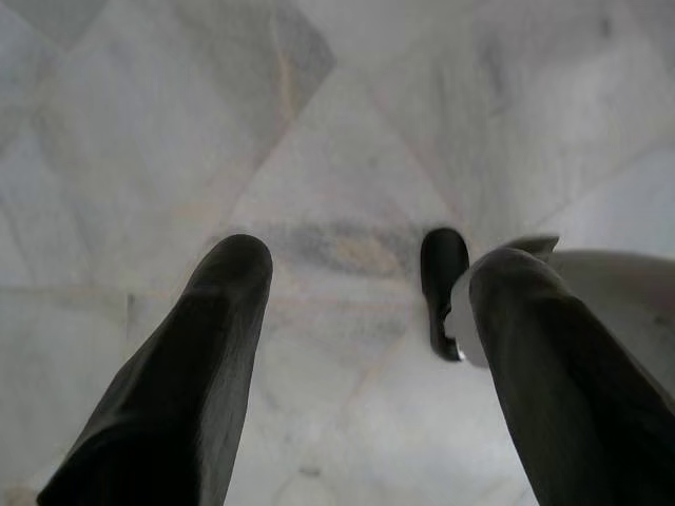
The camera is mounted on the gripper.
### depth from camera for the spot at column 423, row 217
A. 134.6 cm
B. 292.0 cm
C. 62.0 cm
C

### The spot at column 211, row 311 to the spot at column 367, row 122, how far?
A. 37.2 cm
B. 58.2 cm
B

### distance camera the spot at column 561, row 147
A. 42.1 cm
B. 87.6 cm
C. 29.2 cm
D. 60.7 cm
D

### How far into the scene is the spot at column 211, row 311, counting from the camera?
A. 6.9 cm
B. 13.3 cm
A

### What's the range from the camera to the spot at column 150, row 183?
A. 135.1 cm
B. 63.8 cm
B

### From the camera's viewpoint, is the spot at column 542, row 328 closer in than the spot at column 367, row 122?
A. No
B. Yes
B

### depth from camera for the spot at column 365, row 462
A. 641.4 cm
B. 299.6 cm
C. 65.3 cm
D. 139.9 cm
C

